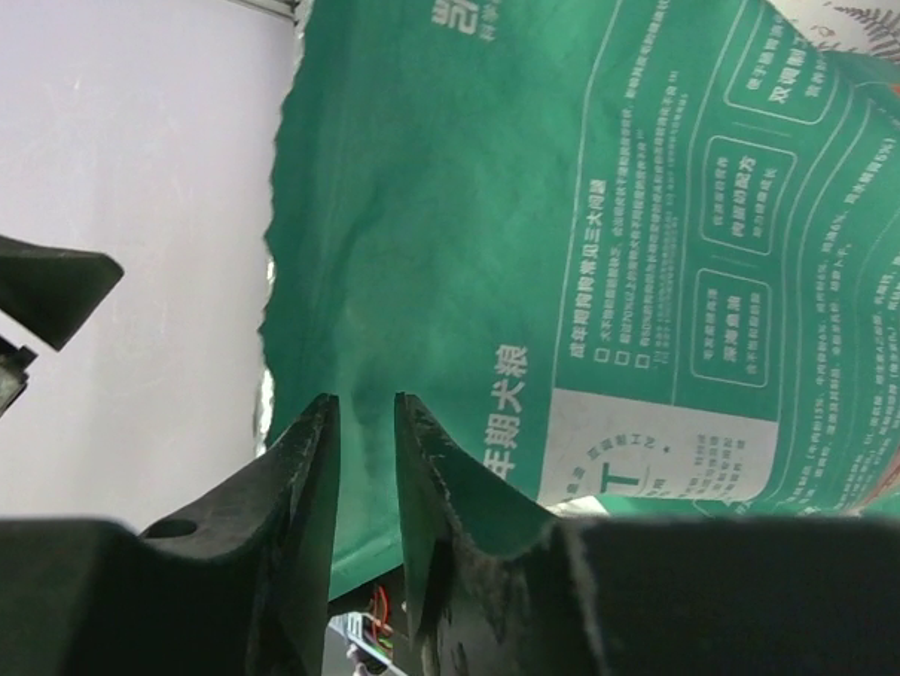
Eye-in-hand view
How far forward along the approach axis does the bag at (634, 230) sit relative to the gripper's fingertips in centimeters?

3.3

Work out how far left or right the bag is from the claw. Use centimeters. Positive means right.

+6.3

